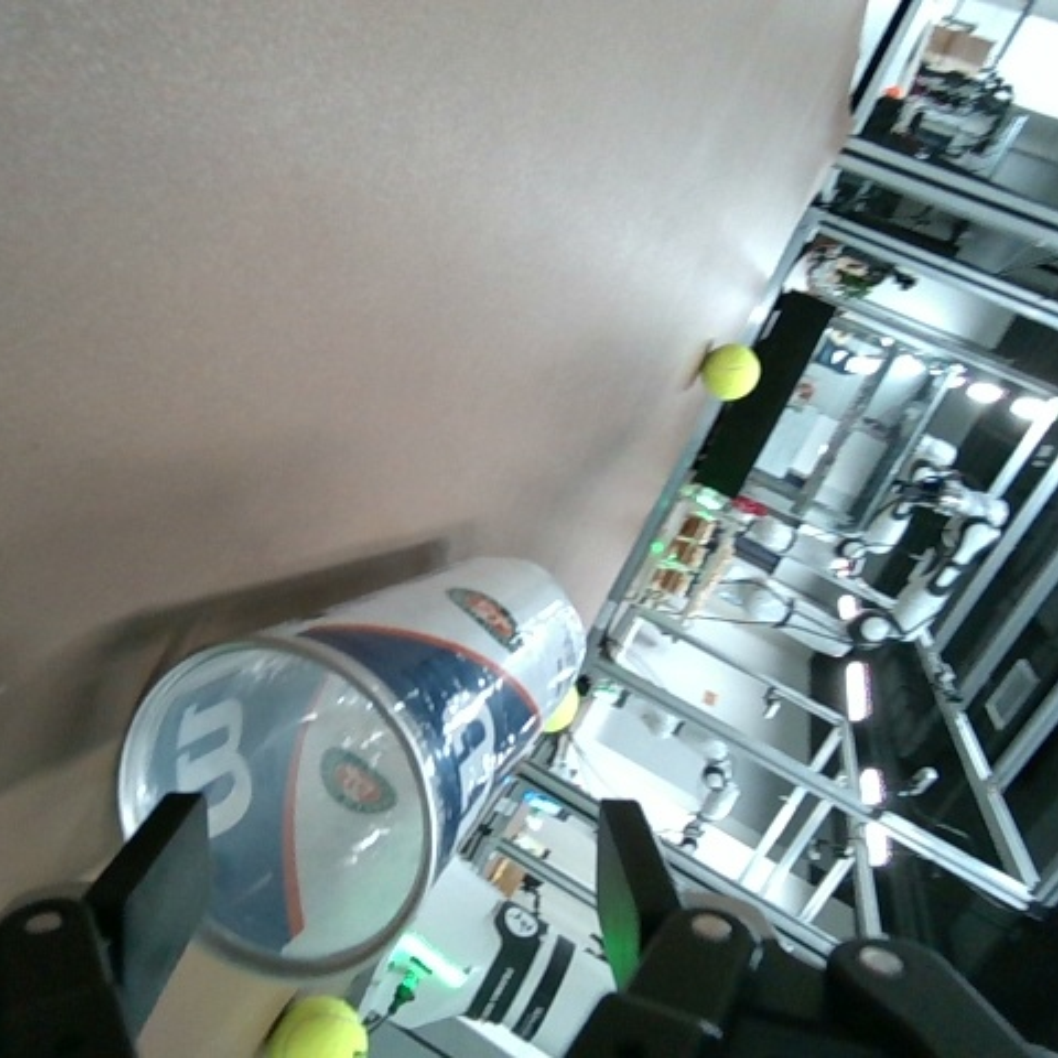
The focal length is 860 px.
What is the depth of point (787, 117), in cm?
69.7
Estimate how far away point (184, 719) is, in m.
0.197
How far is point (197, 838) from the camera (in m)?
0.149
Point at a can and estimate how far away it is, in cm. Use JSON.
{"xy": [349, 739], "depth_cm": 21.2}
